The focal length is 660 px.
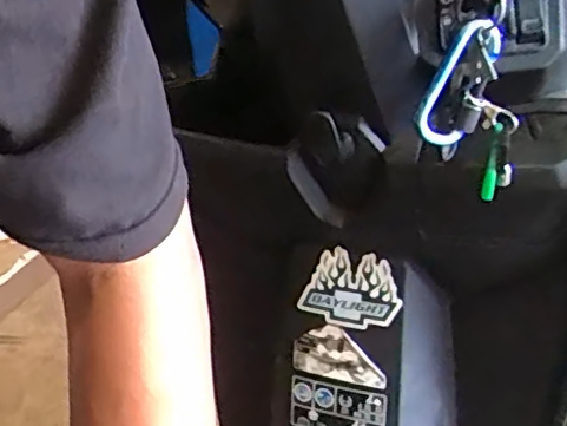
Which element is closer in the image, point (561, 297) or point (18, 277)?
point (561, 297)

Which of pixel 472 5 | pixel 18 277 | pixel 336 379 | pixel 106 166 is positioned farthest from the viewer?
pixel 18 277

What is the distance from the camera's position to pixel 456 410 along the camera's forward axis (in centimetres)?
57.4

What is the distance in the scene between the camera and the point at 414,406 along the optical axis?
0.563 meters

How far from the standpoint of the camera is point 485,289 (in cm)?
46.7

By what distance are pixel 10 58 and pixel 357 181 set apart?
0.302m

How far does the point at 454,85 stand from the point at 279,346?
0.882 feet

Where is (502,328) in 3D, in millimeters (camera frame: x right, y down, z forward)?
(155, 82, 471)

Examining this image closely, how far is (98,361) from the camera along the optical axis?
28.4cm

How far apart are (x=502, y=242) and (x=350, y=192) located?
11.1cm

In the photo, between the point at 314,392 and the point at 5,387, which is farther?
the point at 5,387

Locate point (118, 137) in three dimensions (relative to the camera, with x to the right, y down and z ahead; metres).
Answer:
(-0.062, -0.028, 0.246)

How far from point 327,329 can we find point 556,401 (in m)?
0.177

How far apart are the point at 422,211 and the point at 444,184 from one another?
0.089ft

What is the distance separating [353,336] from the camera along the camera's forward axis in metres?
0.531

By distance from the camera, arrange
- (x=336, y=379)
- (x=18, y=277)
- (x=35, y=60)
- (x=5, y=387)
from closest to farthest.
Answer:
(x=35, y=60), (x=336, y=379), (x=5, y=387), (x=18, y=277)

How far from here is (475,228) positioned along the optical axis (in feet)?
1.492

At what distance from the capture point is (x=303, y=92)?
41.2 cm

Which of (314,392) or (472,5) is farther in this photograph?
(314,392)

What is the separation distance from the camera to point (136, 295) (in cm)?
27.4

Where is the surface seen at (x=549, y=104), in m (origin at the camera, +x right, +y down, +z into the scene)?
(0.179, -0.073, 0.446)

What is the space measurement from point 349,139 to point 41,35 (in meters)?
0.265

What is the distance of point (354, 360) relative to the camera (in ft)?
1.755
